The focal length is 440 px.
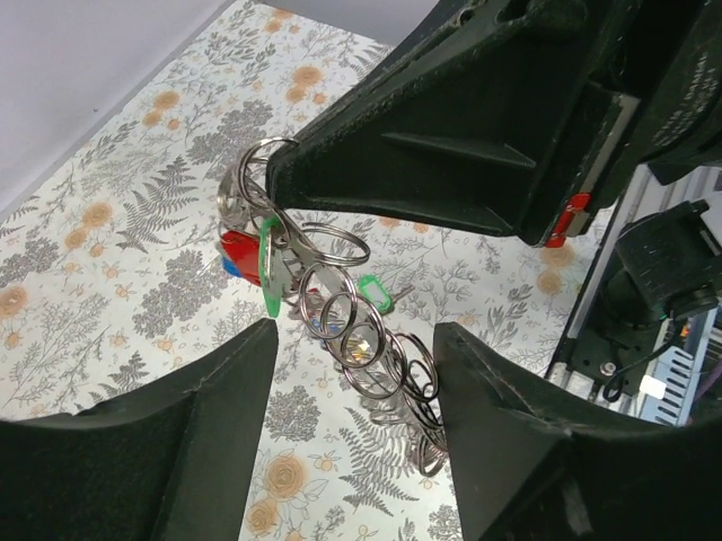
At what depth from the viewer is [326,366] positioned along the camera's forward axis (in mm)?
476

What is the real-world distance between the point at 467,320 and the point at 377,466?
180 mm

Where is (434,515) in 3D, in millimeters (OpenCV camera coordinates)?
(67, 224, 407)

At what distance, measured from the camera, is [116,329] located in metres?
0.512

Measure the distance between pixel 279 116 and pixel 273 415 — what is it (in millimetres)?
423

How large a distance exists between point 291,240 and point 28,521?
0.096m

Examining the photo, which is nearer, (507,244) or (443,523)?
(443,523)

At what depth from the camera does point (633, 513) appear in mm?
48

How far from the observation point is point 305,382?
1.541 ft

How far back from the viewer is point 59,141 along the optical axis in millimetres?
642

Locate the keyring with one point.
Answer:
[344,310]

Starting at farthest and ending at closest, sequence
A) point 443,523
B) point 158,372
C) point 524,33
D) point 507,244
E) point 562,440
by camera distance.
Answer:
point 507,244, point 158,372, point 443,523, point 524,33, point 562,440

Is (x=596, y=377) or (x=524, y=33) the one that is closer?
(x=524, y=33)

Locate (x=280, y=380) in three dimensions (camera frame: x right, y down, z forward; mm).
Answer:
(-90, 112, 473)

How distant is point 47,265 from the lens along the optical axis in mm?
558

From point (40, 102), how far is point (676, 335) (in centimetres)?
85.1

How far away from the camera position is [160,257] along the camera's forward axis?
0.551 meters

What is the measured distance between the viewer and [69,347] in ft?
1.661
